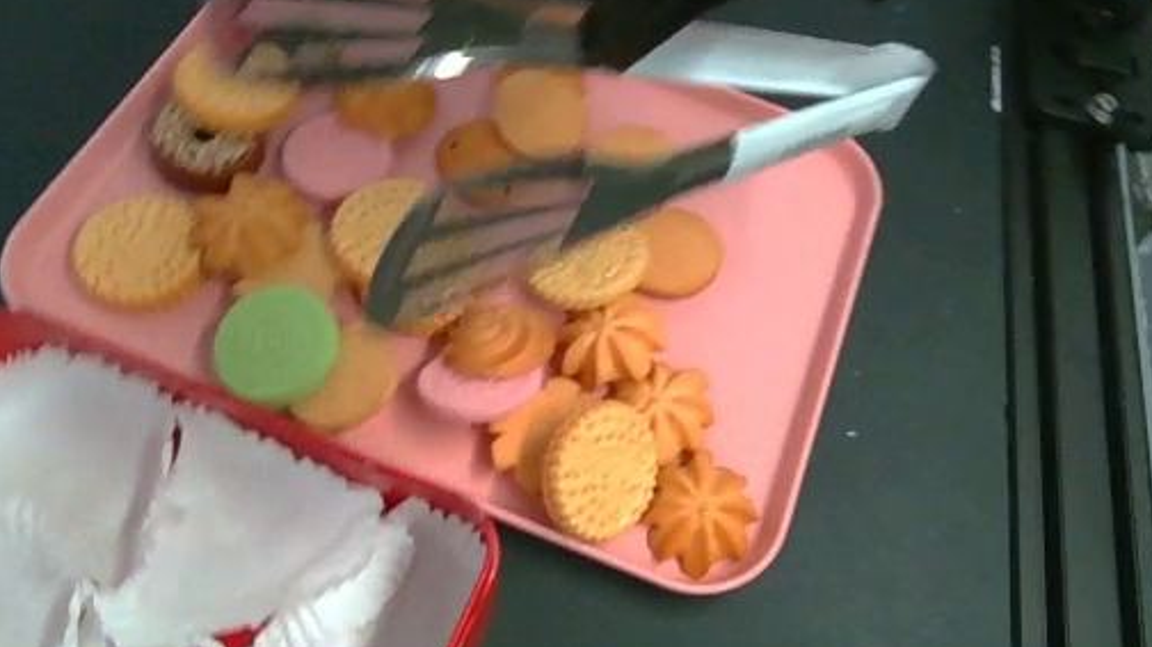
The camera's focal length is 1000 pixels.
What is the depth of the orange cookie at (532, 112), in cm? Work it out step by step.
Real span: about 3.9 cm
Edge pixels: (494, 112), (586, 112)
Span in pixels = 586 - 494 = 92 px
Depth = focal length * real span / span in pixels = 1000 * 3.9 / 92 = 42.4 cm
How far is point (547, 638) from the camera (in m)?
0.34
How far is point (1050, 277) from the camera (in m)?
0.44
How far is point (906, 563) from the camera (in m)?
0.37
